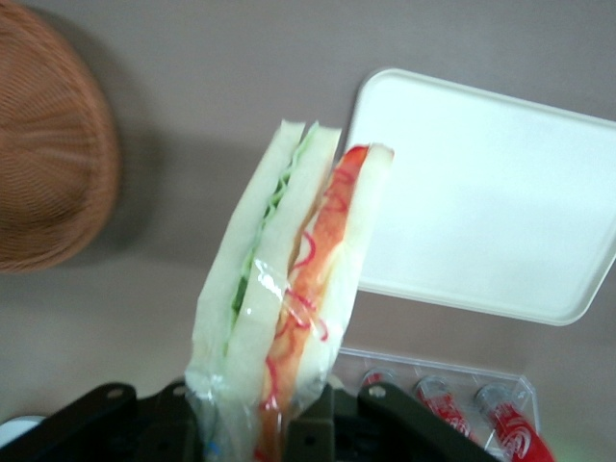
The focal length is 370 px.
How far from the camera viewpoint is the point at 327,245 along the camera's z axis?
119 millimetres

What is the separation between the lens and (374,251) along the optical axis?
1.571 feet

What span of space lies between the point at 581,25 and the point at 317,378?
0.480 metres

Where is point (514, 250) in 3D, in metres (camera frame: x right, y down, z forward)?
(0.263, 0.019, 0.480)

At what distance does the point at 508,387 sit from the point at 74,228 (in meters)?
0.618

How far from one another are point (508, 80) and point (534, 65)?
0.030 m

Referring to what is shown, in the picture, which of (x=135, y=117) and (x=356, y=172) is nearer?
(x=356, y=172)

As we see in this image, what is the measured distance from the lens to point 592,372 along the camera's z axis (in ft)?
1.803

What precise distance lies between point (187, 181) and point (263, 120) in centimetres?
11.7

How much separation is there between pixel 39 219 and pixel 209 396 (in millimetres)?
454

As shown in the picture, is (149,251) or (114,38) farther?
(149,251)

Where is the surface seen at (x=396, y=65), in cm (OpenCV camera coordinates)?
(9.3, -18.5, 40.4)

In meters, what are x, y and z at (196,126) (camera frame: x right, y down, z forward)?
(-0.130, -0.125, 0.425)

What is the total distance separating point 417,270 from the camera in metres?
0.490

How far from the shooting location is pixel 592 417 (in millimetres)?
580

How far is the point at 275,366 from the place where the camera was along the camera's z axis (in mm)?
105

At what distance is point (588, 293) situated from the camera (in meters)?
0.503

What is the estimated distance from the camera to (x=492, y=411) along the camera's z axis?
51.7 cm

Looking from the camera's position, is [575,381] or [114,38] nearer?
[114,38]

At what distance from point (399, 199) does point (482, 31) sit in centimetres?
19.8

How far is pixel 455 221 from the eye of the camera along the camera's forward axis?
46.6cm

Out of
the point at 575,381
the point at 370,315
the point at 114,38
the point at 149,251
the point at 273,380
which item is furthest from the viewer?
the point at 575,381

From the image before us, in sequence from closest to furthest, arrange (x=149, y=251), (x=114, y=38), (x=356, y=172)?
(x=356, y=172)
(x=114, y=38)
(x=149, y=251)
